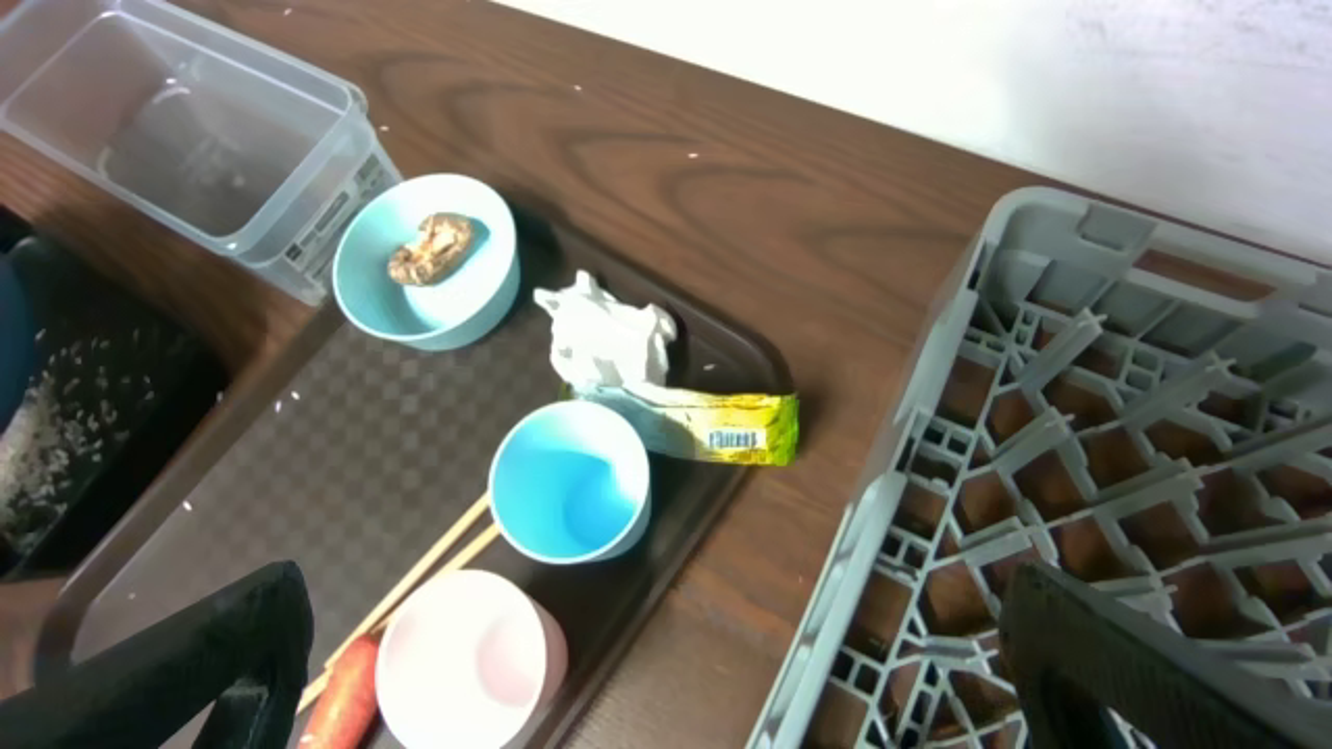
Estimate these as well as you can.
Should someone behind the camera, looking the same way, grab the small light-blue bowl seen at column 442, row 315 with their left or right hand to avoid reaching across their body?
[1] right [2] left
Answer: [2]
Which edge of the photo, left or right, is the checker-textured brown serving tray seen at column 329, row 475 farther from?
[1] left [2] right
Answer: [2]
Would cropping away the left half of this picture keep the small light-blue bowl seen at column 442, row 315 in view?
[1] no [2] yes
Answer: [1]
